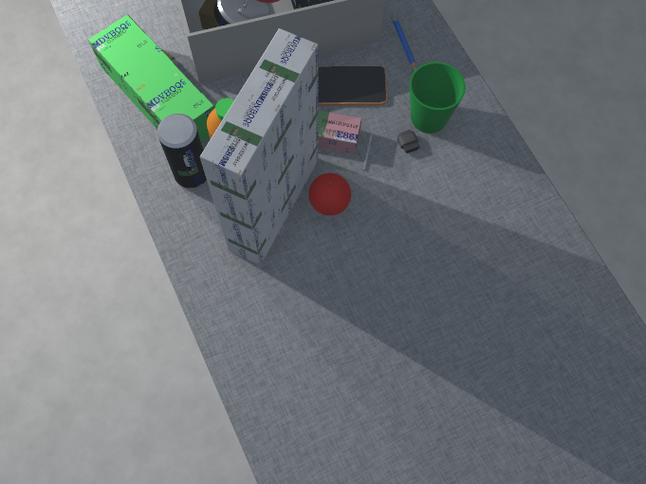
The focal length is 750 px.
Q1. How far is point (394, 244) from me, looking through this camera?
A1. Roughly 109.6cm.

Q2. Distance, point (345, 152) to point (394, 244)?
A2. Looks like 16.5cm.

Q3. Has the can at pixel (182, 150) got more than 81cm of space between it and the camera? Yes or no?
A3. yes

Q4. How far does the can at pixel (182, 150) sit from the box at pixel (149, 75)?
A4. Estimated: 17.3cm.

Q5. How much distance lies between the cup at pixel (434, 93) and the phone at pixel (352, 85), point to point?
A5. roughly 13.0cm

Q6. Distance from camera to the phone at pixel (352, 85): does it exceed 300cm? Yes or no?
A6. no

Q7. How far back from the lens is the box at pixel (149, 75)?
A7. Roughly 111.4cm.

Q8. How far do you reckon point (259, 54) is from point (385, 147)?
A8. Looks like 24.4cm.

